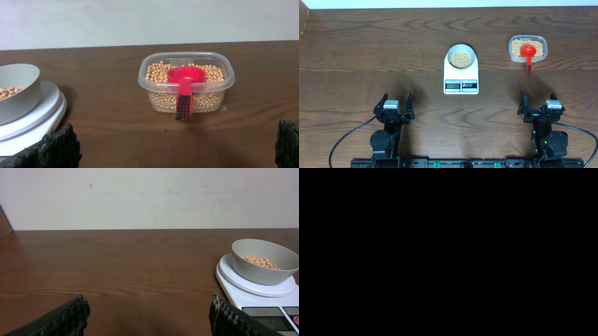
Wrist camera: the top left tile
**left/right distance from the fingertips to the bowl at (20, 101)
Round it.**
Left 22 cm.

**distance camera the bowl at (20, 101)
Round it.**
About 28 cm.

